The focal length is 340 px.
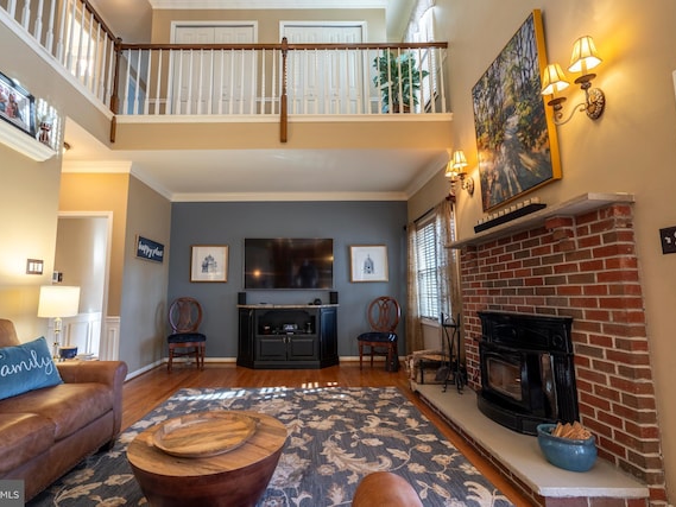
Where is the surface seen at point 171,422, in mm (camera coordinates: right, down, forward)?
(-906, 916, 1826)

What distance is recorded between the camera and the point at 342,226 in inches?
225

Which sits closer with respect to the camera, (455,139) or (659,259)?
(659,259)

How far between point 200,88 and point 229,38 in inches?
86.7

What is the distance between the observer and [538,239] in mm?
2463

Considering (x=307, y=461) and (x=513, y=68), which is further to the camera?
(x=513, y=68)

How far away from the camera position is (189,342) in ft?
15.4

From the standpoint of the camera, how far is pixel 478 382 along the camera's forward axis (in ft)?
10.7

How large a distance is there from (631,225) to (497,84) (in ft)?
5.55

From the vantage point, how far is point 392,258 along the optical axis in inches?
224

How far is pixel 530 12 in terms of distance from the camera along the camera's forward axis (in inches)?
101

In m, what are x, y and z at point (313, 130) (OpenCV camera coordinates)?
(-0.30, -1.44, 4.01)

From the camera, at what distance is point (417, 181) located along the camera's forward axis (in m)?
5.10

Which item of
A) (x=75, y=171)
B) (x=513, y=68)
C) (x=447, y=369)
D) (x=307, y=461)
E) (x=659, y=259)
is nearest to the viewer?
(x=659, y=259)

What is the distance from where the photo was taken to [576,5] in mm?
2161

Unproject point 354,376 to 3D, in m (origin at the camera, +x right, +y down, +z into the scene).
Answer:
(0.21, 1.60, 4.47)

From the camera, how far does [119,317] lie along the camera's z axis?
404 cm

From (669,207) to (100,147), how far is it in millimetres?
4835

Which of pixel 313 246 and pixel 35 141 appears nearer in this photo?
pixel 35 141

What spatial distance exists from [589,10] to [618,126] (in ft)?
2.48

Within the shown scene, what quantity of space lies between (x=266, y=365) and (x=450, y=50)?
4.67 metres

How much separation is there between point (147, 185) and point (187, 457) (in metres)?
4.34

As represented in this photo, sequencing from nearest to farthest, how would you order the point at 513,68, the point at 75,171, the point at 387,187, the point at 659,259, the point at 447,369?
the point at 659,259
the point at 513,68
the point at 447,369
the point at 75,171
the point at 387,187
